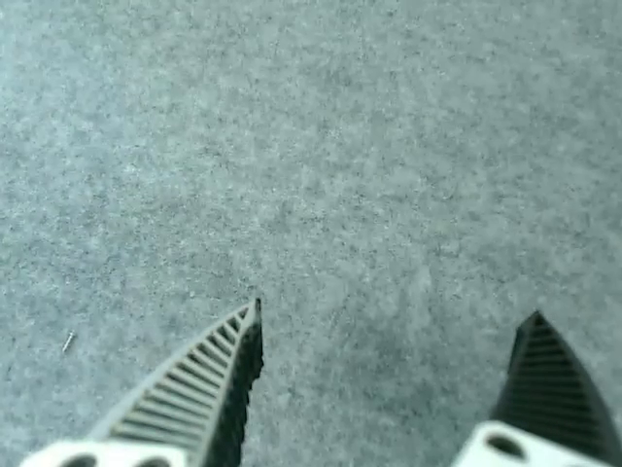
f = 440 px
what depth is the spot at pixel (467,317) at 20.6 cm or so.
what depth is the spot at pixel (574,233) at 22.1 cm or so.
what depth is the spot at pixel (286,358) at 20.3 cm or so.
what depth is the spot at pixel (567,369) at 9.1 cm or so.
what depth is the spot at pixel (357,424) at 19.0 cm or so.
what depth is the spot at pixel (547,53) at 27.0 cm or so.
